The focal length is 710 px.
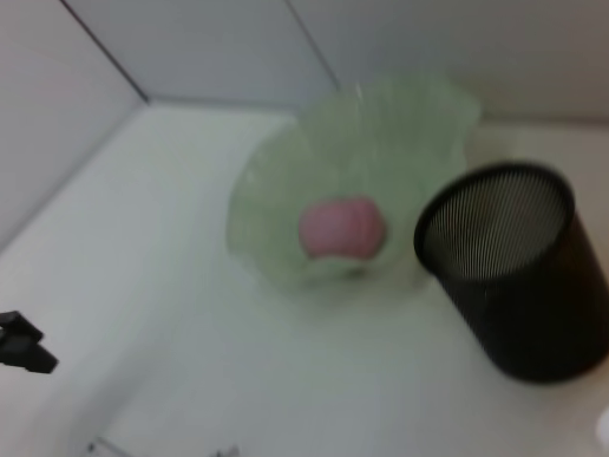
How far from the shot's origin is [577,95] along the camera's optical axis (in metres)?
0.509

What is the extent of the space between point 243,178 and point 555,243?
320mm

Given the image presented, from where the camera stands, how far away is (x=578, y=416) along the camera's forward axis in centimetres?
37.7

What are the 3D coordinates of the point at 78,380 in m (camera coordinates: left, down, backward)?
(0.197, 0.133, -0.624)

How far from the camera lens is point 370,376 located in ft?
1.527

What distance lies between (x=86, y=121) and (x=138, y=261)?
0.310 metres

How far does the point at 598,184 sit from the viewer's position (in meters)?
0.482

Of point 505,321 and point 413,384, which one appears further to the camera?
point 413,384

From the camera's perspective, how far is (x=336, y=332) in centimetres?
50.7

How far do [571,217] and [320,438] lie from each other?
212 millimetres

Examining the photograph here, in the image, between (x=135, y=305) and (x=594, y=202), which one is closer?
(x=594, y=202)

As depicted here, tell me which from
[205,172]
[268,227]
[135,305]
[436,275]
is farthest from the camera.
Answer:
[205,172]

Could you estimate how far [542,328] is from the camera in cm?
36.4

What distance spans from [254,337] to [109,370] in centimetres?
14.9

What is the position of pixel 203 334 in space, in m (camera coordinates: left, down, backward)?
(0.082, 0.087, -0.580)

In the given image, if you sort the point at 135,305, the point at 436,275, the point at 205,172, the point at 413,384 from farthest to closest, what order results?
1. the point at 205,172
2. the point at 135,305
3. the point at 413,384
4. the point at 436,275

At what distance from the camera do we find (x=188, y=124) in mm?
868

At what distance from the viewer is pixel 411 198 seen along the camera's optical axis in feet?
1.838

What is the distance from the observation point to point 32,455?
0.587 m

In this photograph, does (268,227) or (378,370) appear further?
(268,227)

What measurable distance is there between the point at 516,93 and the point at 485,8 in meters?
0.078

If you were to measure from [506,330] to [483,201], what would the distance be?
76 mm

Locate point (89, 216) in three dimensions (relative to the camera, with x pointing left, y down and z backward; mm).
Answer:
(250, -14, -833)
